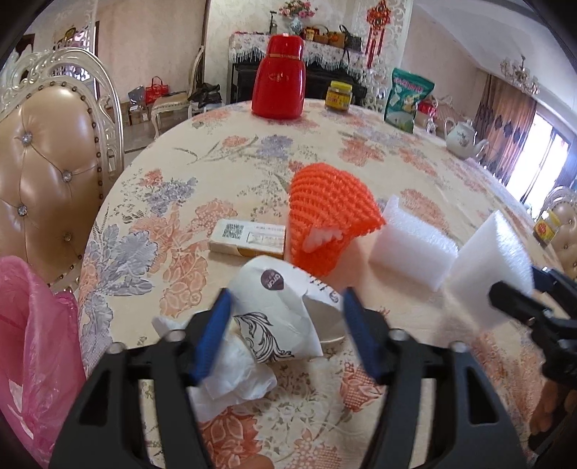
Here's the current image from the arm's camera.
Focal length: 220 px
Q1. Because of the white teapot, which side of the frame is the safe lane, left or right? Answer in JSON.
A1. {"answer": "left"}

Q2. Seen from the camera, is the motion right or left when the hand shifts sideways from where the white teapot is to where the red thermos is? Answer in JSON.
A2. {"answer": "left"}

Q3. If the green snack pouch should be pushed toward the red thermos, do the fingers go on its left or right side in the camera image? Answer in JSON.
A3. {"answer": "right"}

